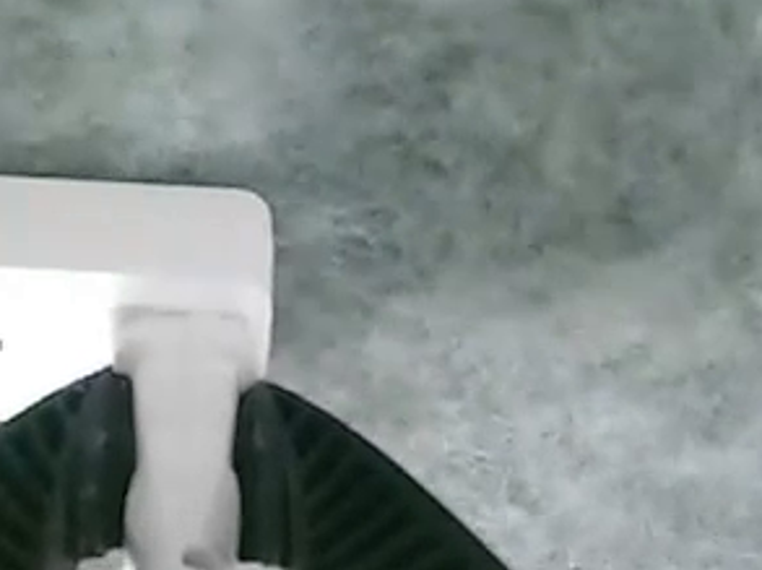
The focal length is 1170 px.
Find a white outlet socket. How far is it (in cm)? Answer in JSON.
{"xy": [24, 298], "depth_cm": 12.5}
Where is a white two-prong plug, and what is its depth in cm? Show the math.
Pixel: (180, 394)
Edge pixels: (126, 521), (235, 521)
Span in the image = 235 - 126 = 109 px
Physical span ≈ 1.1 cm
Depth = focal length * physical span / span in the image = 1170 * 1.1 / 109 = 11.8 cm
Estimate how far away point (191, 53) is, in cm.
12.4
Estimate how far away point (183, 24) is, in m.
0.122
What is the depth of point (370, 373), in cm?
14.7
